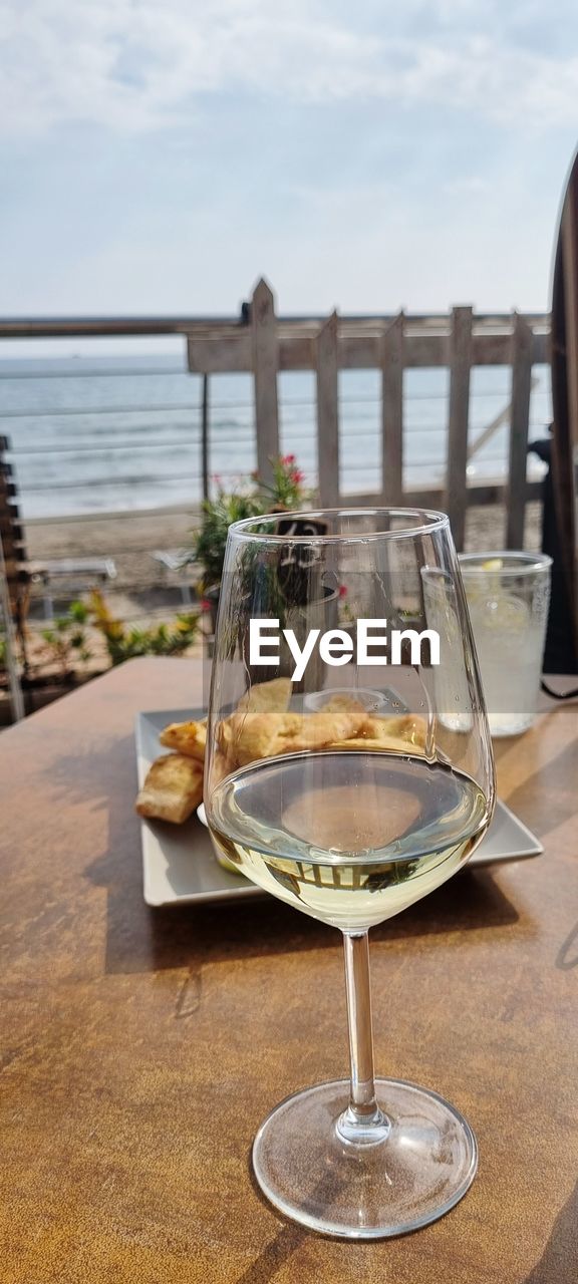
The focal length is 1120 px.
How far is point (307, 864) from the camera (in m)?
0.38
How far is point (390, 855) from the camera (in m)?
0.38
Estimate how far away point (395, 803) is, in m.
0.39
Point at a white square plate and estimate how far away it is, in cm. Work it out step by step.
Position in the image: (201, 867)
Endpoints: (142, 833), (540, 852)
Size in pixels = sqrt((540 - 142)**2 + (852 - 833)**2) = 398 px
True size ~ 18.3 cm
Distance from the camera = focal length * true size / size in pixels = 1120 * 18.3 / 398 = 51.5 cm
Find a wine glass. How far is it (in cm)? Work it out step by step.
Position in the image: (349, 817)
Endpoints: (339, 514), (370, 1233)
Size in pixels = sqrt((370 - 339)**2 + (1233 - 514)**2) = 720 px
True size ~ 24.7 cm
Distance from the camera = focal length * true size / size in pixels = 1120 * 24.7 / 720 = 38.4 cm
